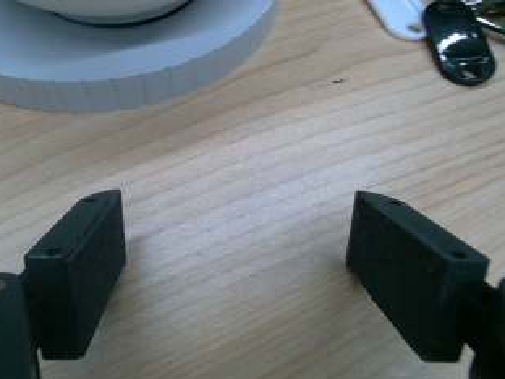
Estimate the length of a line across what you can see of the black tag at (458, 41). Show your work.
Physical span ≈ 2.4 cm
Opposite edges: (432, 53), (482, 32)
Span in the image = √((482 − 432)² + (53 − 32)²) = 54 px
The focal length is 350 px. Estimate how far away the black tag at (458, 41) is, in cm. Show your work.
Distance from the camera = focal length × physical span / span in the image = 350 × 2.4 / 54 = 15.6 cm
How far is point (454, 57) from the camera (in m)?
0.147
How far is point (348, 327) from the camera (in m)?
0.097
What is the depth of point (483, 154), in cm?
12.7
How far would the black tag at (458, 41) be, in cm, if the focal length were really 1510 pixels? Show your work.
Distance from the camera = focal length × physical span / span in the image = 1510 × 2.4 / 54 = 67.1 cm
